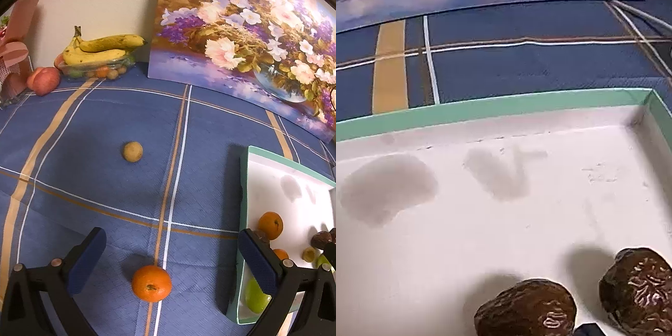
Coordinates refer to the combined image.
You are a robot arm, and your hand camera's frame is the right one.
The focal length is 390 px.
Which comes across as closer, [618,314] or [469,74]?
[618,314]

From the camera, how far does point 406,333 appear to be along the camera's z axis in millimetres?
166

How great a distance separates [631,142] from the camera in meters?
0.243

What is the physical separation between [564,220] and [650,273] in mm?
63

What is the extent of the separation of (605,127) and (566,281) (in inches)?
4.38

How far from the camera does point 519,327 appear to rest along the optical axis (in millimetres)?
146

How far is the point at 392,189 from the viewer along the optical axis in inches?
8.60

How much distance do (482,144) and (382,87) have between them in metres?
0.097

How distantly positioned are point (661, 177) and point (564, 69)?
0.119m

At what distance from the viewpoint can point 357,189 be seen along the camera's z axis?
0.219 meters

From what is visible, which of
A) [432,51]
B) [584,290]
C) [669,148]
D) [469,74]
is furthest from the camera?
[432,51]

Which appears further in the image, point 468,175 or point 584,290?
point 468,175

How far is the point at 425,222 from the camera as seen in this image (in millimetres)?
205

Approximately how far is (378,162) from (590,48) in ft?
0.672

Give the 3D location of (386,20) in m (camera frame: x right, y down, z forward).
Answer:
(-0.110, -0.152, 0.352)

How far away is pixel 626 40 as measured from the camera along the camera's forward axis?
13.06 inches

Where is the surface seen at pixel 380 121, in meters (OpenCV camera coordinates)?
(-0.073, -0.029, 0.221)

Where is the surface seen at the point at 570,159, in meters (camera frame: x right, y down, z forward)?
(0.041, -0.006, 0.234)

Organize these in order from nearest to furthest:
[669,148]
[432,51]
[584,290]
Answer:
[584,290], [669,148], [432,51]

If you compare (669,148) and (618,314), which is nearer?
(618,314)

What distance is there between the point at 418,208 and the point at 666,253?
0.465 ft

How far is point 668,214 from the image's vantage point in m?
0.210

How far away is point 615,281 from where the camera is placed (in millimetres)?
158
